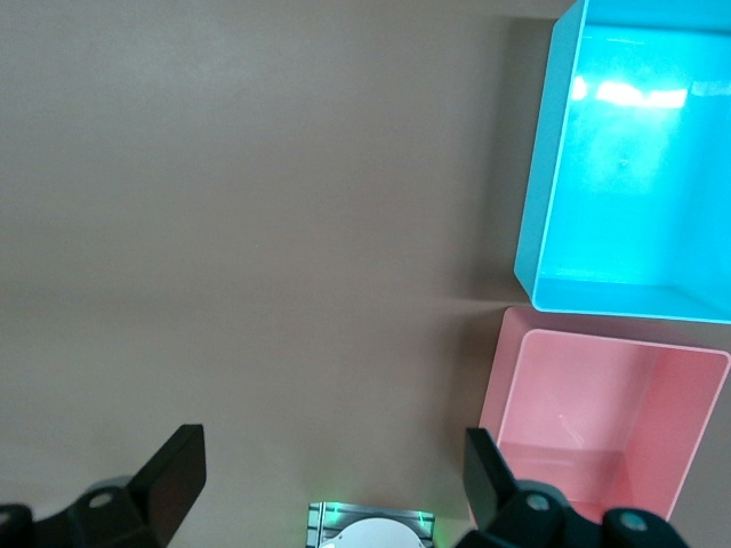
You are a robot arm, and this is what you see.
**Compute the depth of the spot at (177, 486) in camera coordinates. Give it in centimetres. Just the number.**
12.7

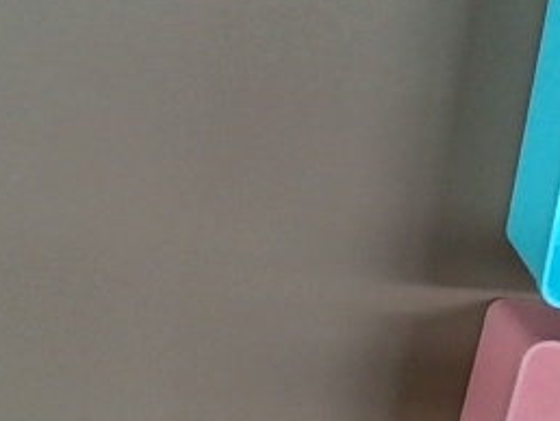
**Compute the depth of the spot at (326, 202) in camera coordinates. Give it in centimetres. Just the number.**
54.0

